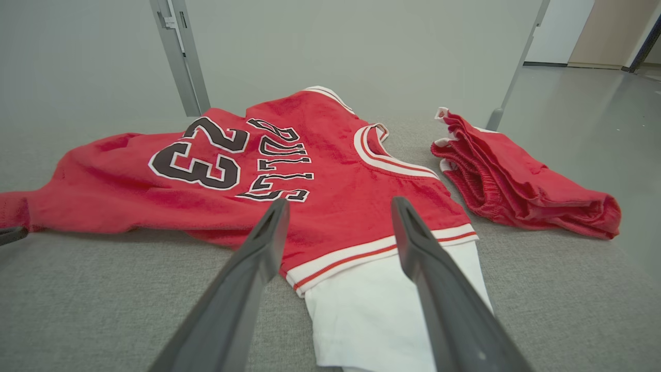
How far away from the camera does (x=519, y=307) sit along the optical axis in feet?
0.60

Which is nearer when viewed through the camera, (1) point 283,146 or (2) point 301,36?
(1) point 283,146

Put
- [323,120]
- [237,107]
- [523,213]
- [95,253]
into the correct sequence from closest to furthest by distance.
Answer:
1. [95,253]
2. [523,213]
3. [323,120]
4. [237,107]

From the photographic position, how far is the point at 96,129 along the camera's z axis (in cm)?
37.6

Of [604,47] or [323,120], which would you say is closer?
[323,120]

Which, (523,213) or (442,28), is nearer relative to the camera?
(523,213)

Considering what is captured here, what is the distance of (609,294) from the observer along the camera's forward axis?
193 millimetres

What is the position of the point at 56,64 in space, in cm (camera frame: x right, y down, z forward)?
(-68.7, -30.2, 60.7)

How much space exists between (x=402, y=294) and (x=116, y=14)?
826 mm

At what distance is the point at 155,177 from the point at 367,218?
19.4 centimetres

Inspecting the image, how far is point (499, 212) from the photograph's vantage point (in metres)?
0.23

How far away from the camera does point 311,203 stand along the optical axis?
0.780 ft

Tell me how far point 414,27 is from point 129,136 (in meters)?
0.72

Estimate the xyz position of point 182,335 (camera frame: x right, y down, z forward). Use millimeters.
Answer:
(-32, 33, 55)

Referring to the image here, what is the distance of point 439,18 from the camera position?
68.1 centimetres

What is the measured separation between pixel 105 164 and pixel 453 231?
324 mm

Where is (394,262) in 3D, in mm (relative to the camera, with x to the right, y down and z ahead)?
(51, 60, 195)

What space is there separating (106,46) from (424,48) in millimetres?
830

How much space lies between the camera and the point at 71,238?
20.6 centimetres

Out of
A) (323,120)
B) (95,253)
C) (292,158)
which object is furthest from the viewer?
(323,120)

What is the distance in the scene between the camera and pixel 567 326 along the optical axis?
17.3 cm

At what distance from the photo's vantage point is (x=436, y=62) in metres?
0.75

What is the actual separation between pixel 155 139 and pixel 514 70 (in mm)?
989
